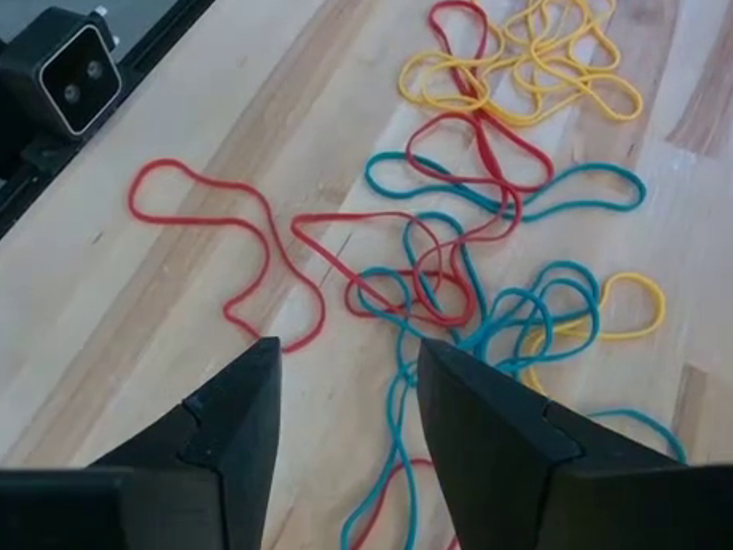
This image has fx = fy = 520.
the surface at (327, 471) vs the surface at (303, 137) nearer camera = surface at (327, 471)
more distant of the surface at (515, 463) / the surface at (475, 99) = surface at (475, 99)
distance camera to the surface at (80, 53) (centimetres) = 23.7
the surface at (34, 219) distance from viewpoint (centimetres) = 24.5
the surface at (91, 364) depth (centimetres) = 21.9
real distance the surface at (475, 99) to the surface at (80, 53) (centimetres) = 21.2
